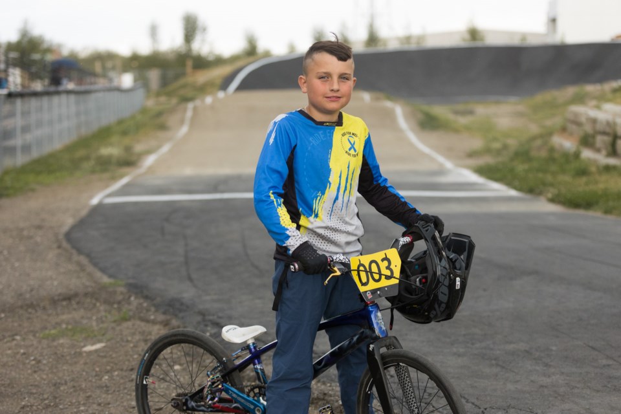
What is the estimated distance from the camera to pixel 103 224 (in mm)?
10836

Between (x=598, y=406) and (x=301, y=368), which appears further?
(x=598, y=406)

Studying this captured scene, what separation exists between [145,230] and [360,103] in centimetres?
1823

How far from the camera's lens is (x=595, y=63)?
3559cm

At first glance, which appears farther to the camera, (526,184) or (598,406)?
(526,184)

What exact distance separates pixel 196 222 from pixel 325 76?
298 inches

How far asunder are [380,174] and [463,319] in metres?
2.88

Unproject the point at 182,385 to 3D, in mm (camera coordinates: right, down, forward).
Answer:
(-696, 974, 4430)

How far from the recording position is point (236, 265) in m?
8.43

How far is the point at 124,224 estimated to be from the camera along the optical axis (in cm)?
1083

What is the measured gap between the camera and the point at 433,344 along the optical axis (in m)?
5.71

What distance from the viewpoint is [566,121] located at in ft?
58.8

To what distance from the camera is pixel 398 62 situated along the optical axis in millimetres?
37531

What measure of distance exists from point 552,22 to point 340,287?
35.1 meters

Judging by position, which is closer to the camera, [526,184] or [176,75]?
[526,184]

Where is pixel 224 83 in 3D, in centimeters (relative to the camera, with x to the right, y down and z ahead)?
(-394, -569, 3734)

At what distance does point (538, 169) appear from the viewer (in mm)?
15805

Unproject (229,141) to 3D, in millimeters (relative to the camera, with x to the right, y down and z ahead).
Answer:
(-2104, -1699, 21250)

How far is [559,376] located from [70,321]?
3855 mm

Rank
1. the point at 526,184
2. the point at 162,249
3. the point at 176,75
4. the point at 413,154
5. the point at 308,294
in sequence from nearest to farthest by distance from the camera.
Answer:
the point at 308,294
the point at 162,249
the point at 526,184
the point at 413,154
the point at 176,75

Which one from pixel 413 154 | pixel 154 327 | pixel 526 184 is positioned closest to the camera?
pixel 154 327

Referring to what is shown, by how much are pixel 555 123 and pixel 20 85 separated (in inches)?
717

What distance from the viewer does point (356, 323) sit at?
3527 millimetres
